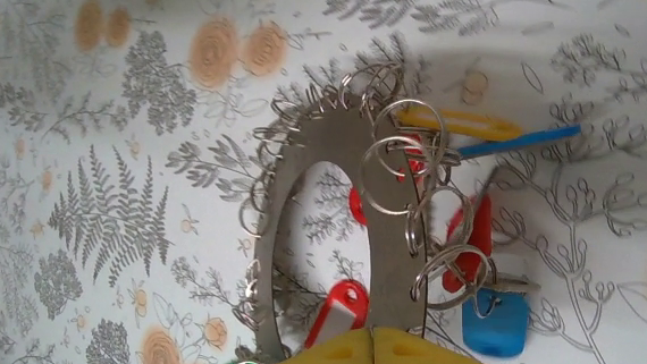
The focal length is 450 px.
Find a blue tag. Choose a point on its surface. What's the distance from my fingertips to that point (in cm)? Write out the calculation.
Where the fingertips would meet: at (372, 349), depth ~ 9.3 cm
Blue tag: at (497, 335), depth ~ 16.0 cm
Ahead = object depth - fingertip depth = 16.0 - 9.3 = 6.7 cm
Right of the fingertips ~ 4.6 cm
Down from the fingertips ~ 2.0 cm
Distance = sqrt(ahead**2 + right**2 + down**2) = sqrt(6.7**2 + 4.6**2 + 2.0**2) = 8.4 cm
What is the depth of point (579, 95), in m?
0.159
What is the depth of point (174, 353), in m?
0.273
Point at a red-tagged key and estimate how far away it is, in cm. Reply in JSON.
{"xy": [344, 311], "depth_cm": 20.4}
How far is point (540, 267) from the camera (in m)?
0.164
